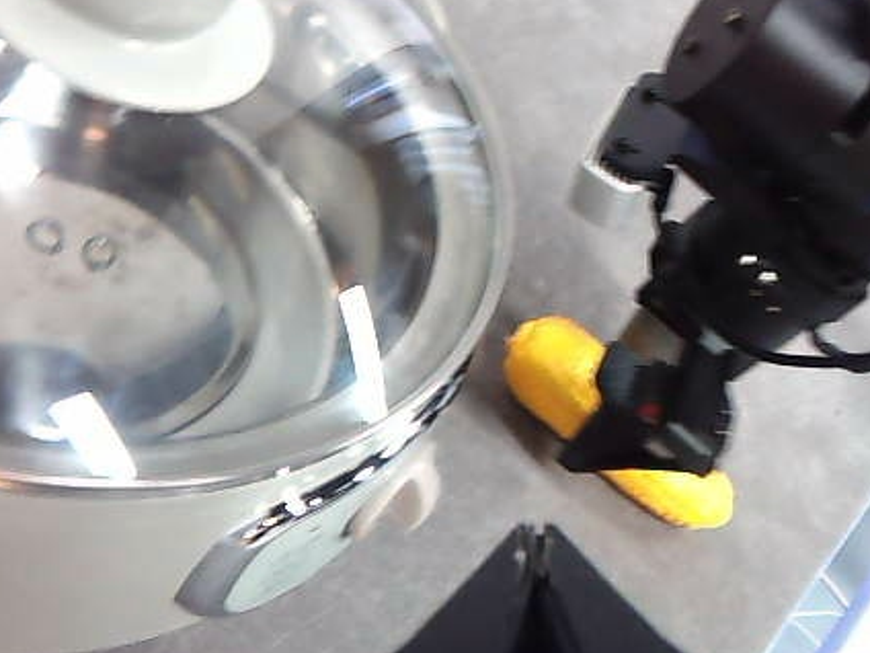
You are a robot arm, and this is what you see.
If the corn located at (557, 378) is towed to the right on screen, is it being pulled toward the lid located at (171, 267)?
no
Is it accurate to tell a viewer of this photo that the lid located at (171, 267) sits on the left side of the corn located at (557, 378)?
yes
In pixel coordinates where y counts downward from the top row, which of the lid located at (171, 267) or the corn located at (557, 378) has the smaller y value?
the lid
